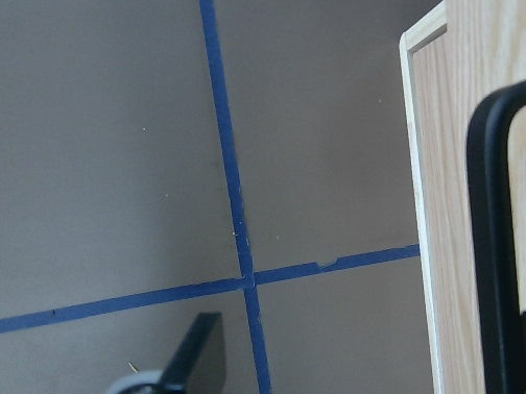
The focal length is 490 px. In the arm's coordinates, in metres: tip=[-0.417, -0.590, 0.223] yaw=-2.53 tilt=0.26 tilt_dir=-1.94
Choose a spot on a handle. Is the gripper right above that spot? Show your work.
Handle: pixel (492, 273)
Going straight down, the gripper lands at: (292, 241)
Offset right in the image ≈ 0.031 m
Offset up in the image ≈ 0.020 m, ignoring height (the point only appears below the landing spot because of the viewpoint)
Image right, in the arm's axes = (cos(yaw), sin(yaw)) = (cos(-2.53), sin(-2.53)) = (-0.819, -0.574)
Image up, in the arm's axes = (-sin(yaw), cos(yaw)) = (0.574, -0.819)
Move = offset right × image right + offset up × image up = 0.031 × (-0.819, -0.574) + 0.020 × (0.574, -0.819) = (-0.014, -0.034) m
Goal = tip + move = (-0.417, -0.590) + (-0.014, -0.034) = (-0.431, -0.624) m
Length of the move = √((-0.014)² + (-0.034)²) = 0.037 m
Lined up (within 0.02 m)? 0.037 ≥ 0.02, so no
